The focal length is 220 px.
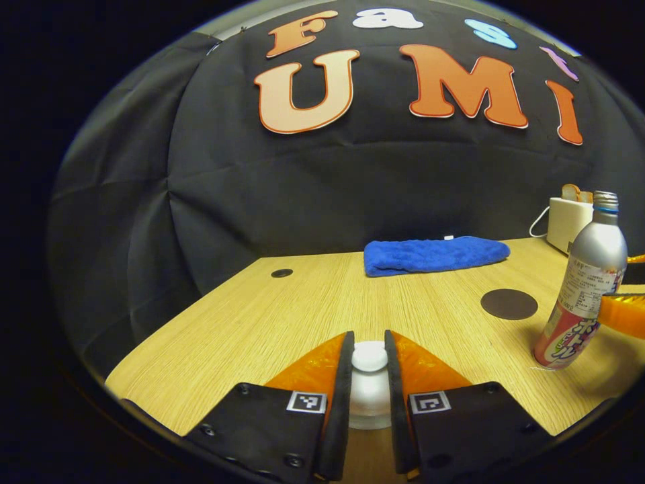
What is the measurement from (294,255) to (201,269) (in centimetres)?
35.4

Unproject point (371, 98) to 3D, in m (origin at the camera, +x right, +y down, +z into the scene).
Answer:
(0.104, -0.426, 0.433)

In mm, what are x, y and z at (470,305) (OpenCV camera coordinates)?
(209, 106, 243)

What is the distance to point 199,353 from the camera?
0.22 m

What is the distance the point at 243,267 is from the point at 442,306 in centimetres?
62.8

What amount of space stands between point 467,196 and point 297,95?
22.48 inches

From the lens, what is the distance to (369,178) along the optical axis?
20.78 inches

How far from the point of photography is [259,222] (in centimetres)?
63.7

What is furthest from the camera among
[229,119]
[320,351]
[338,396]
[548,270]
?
[229,119]

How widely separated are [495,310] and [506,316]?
21mm

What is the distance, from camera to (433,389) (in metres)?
0.07

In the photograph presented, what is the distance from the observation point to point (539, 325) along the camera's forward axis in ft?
0.46

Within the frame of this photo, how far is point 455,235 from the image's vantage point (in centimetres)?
51.5

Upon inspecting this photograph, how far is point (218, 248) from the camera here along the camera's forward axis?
67.1 cm

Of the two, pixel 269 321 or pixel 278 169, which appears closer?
pixel 269 321

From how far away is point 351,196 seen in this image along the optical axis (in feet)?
1.84

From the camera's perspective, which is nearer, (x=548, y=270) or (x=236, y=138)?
(x=548, y=270)

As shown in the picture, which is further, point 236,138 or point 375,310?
point 236,138

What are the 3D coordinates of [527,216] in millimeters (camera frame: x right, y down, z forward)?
(585, -92, 407)

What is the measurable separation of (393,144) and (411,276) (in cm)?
37.1

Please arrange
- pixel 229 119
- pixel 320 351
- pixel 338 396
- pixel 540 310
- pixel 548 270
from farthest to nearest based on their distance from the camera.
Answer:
pixel 229 119, pixel 548 270, pixel 540 310, pixel 320 351, pixel 338 396

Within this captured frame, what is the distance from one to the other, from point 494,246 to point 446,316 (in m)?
0.26

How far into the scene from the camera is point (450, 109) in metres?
0.37
